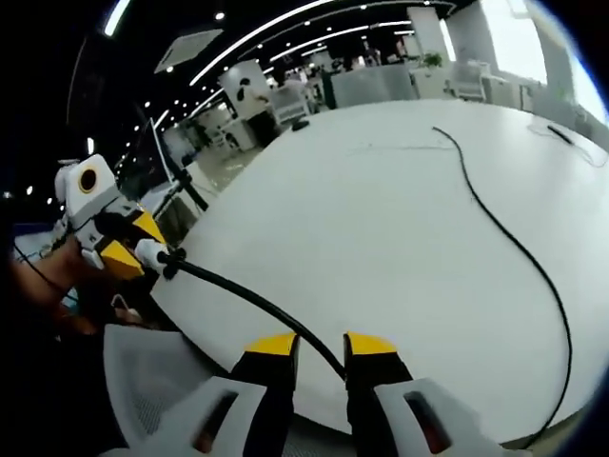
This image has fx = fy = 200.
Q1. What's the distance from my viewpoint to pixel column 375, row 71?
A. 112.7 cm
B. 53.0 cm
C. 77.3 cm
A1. C

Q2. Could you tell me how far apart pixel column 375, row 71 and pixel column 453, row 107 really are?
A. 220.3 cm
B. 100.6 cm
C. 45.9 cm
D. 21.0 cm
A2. C

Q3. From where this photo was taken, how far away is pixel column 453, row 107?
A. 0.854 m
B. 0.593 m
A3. B

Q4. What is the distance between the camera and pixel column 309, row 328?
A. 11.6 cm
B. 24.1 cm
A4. B

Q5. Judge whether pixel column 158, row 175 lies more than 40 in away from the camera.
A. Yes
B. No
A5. B

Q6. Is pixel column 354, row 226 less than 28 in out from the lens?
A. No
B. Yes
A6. B

